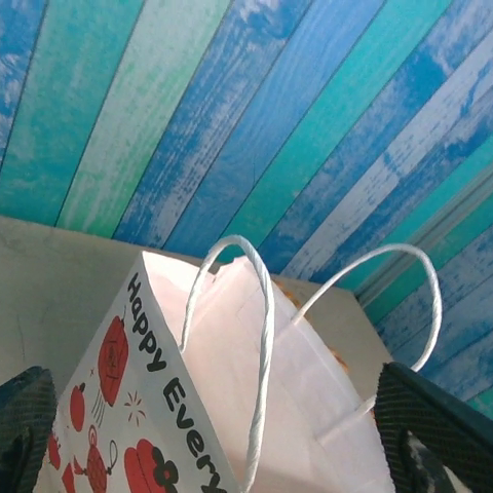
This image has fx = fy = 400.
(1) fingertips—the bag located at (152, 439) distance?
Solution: 16.0 centimetres
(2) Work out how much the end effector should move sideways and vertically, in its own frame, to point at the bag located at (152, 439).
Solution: left: 3.6 centimetres, then down: 13.1 centimetres
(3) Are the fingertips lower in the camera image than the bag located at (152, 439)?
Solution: no
